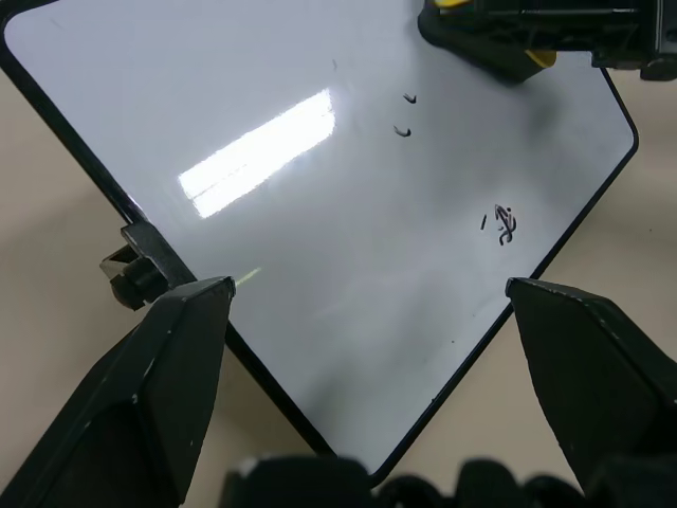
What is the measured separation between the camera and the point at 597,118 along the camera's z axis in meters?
0.217

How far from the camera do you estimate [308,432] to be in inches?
5.01

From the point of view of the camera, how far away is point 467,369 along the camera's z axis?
15.9 centimetres

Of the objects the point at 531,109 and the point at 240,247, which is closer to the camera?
the point at 240,247

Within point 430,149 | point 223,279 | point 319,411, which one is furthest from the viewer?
point 430,149

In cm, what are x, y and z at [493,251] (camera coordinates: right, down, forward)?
(6.4, -0.2, 17.2)

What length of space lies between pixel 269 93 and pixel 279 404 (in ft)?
0.320

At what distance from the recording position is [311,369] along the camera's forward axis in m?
0.130

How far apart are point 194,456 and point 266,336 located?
0.166 feet

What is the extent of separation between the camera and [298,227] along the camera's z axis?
13.3cm

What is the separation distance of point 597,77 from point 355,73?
0.502 feet

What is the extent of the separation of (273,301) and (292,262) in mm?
13

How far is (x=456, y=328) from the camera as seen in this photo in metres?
0.158

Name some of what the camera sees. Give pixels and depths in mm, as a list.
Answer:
- drawings [506, 223]: 177 mm

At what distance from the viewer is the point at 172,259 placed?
0.111 meters

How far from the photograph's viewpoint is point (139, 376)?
2.39 inches

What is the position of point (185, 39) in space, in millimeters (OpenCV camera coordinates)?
(-45, -65, 123)

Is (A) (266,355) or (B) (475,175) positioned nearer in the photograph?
(A) (266,355)
